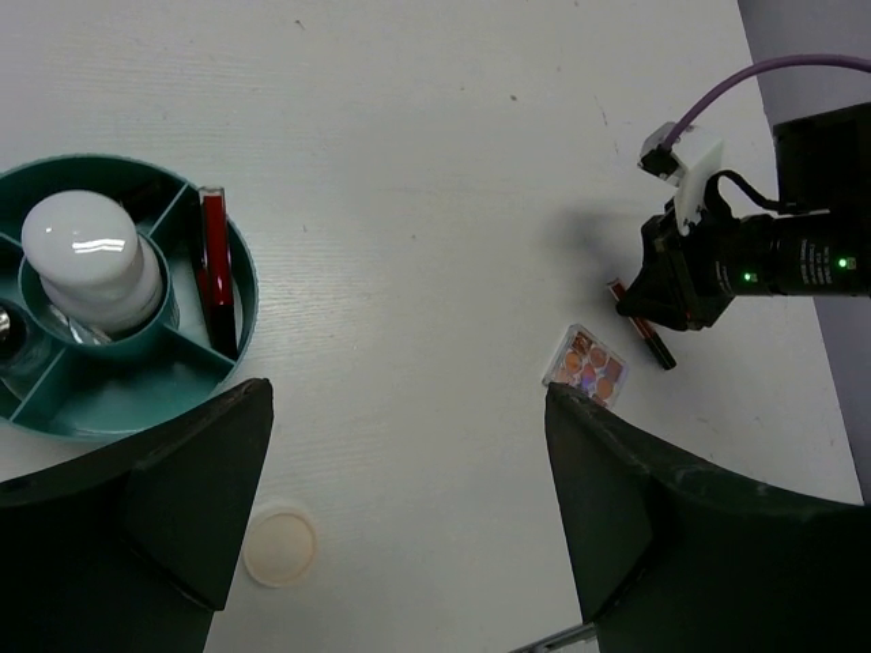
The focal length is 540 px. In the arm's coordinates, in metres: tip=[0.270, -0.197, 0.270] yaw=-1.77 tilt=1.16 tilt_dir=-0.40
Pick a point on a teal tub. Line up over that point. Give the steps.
Teal tub: at (95, 388)
Spot straight below the gripper: (266, 430)
Offset right in the picture ~ -0.106 m
Offset up in the picture ~ 0.021 m
Picture right, in the arm's axes = (cos(yaw), sin(yaw)) = (cos(-1.77), sin(-1.77)) = (-0.198, -0.980)
Picture up, in the arm's axes = (-sin(yaw), cos(yaw)) = (0.980, -0.198)
Move = offset right * picture right + offset up * picture up = -0.106 * (-0.198, -0.980) + 0.021 * (0.980, -0.198) = (0.042, 0.100) m
New position = tip + move = (0.270, -0.197) + (0.042, 0.100) = (0.312, -0.097) m
Length of the move = sqrt(0.042**2 + 0.100**2) = 0.108 m
Lined up before the move (within 0.02 m)? 0.108 >= 0.02, so no
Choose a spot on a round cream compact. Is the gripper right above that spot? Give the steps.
Round cream compact: at (281, 544)
Spot straight below the gripper: (266, 430)
Offset right in the picture ~ 0.014 m
Offset up in the picture ~ -0.077 m
Picture right, in the arm's axes = (cos(yaw), sin(yaw)) = (cos(-1.77), sin(-1.77)) = (-0.198, -0.980)
Picture up, in the arm's axes = (-sin(yaw), cos(yaw)) = (0.980, -0.198)
Move = offset right * picture right + offset up * picture up = 0.014 * (-0.198, -0.980) + (-0.077) * (0.980, -0.198) = (-0.078, 0.002) m
New position = tip + move = (0.270, -0.197) + (-0.078, 0.002) = (0.192, -0.195) m
Length of the move = sqrt((-0.078)**2 + 0.002**2) = 0.078 m
Lined up (within 0.02 m)? 0.078 >= 0.02, so no
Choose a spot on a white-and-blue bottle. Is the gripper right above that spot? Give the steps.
White-and-blue bottle: at (85, 259)
Spot straight below the gripper: (266, 430)
Offset right in the picture ~ -0.092 m
Offset up in the picture ~ 0.048 m
Picture right, in the arm's axes = (cos(yaw), sin(yaw)) = (cos(-1.77), sin(-1.77)) = (-0.198, -0.980)
Picture up, in the arm's axes = (-sin(yaw), cos(yaw)) = (0.980, -0.198)
Move = offset right * picture right + offset up * picture up = -0.092 * (-0.198, -0.980) + 0.048 * (0.980, -0.198) = (0.065, 0.081) m
New position = tip + move = (0.270, -0.197) + (0.065, 0.081) = (0.335, -0.116) m
Length of the move = sqrt(0.065**2 + 0.081**2) = 0.104 m
Lined up (within 0.02 m)? 0.104 >= 0.02, so no
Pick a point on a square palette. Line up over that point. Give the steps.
Square palette: at (588, 367)
Spot straight below the gripper: (266, 430)
Offset right in the picture ~ 0.281 m
Offset up in the picture ~ 0.063 m
Picture right, in the arm's axes = (cos(yaw), sin(yaw)) = (cos(-1.77), sin(-1.77)) = (-0.198, -0.980)
Picture up, in the arm's axes = (-sin(yaw), cos(yaw)) = (0.980, -0.198)
Move = offset right * picture right + offset up * picture up = 0.281 * (-0.198, -0.980) + 0.063 * (0.980, -0.198) = (0.006, -0.288) m
New position = tip + move = (0.270, -0.197) + (0.006, -0.288) = (0.276, -0.485) m
Length of the move = sqrt(0.006**2 + (-0.288)**2) = 0.288 m
Lined up before the move (within 0.02 m)? 0.288 >= 0.02, so no
